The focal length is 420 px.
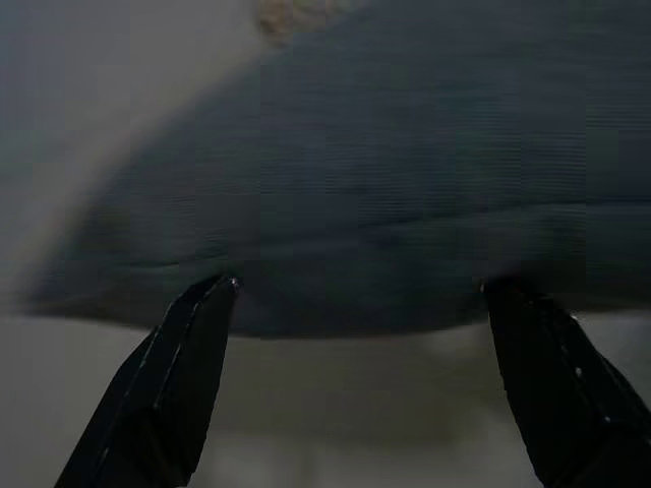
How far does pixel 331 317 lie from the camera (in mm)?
123

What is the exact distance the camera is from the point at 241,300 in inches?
4.32

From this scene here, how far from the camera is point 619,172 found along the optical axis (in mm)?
83

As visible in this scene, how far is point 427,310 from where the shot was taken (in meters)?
0.106

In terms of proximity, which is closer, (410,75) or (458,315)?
(410,75)

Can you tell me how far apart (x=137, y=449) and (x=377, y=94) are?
0.292 feet

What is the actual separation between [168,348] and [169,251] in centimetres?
4.1

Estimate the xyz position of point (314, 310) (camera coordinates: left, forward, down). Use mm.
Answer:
(4, 116, 19)

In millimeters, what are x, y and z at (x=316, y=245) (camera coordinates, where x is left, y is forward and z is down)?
(3, 98, 1)

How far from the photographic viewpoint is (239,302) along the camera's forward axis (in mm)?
110

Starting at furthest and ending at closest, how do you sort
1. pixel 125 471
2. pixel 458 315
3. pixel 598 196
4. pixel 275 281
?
pixel 458 315 → pixel 275 281 → pixel 598 196 → pixel 125 471

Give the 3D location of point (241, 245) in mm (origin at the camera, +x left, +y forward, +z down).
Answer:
(21, 103, 1)

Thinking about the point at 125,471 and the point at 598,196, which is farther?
the point at 598,196

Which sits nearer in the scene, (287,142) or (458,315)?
(287,142)

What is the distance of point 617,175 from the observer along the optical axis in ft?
0.273

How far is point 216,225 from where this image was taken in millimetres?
104

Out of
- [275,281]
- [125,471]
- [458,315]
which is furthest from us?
[458,315]

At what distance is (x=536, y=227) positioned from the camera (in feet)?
0.283

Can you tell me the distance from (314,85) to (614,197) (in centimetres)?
7.2

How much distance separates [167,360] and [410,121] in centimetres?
7.5

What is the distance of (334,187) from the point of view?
0.095m

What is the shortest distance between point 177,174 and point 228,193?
0.060 feet

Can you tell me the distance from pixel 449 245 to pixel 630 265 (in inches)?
1.49
